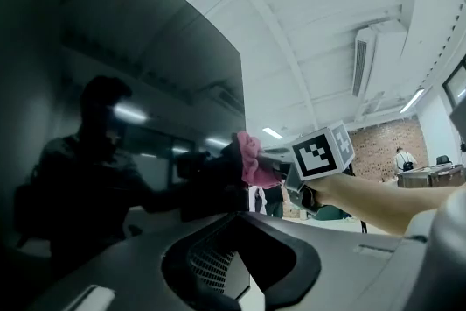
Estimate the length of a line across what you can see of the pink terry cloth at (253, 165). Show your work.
True span: about 13.4 cm
Edge pixels: (237, 134), (265, 188)
Apparent span = sqrt((265 - 237)^2 + (188 - 134)^2) = 61 px
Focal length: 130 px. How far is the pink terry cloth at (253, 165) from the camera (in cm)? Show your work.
Depth = focal length * true span / apparent span = 130 * 13.4 / 61 = 28.6 cm
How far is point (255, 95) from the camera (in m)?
2.434
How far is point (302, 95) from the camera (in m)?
2.352
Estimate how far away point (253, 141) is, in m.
0.295
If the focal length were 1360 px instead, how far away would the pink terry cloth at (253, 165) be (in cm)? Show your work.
Depth = focal length * true span / apparent span = 1360 * 13.4 / 61 = 298.8 cm
